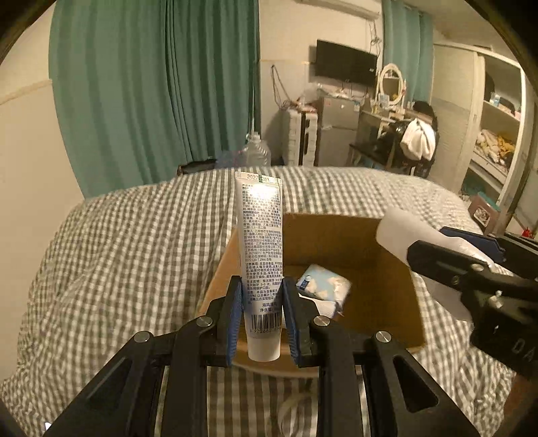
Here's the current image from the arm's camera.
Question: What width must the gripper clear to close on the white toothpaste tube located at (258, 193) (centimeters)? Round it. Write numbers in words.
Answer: two centimetres

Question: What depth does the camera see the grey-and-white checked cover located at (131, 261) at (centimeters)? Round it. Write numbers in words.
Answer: thirty-three centimetres

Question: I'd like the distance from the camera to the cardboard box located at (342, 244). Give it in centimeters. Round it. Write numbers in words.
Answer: twenty-nine centimetres

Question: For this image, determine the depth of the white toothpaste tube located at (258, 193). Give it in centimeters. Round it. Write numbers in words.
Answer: twelve centimetres

